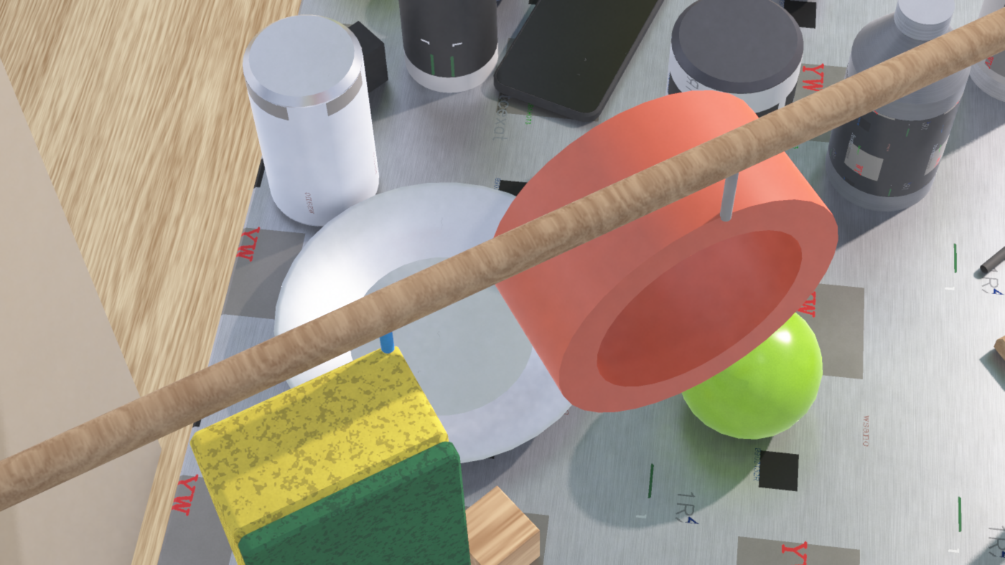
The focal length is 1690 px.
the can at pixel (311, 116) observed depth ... 36.3 in
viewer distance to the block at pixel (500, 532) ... 34.2 in
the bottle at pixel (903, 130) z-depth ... 37.3 in
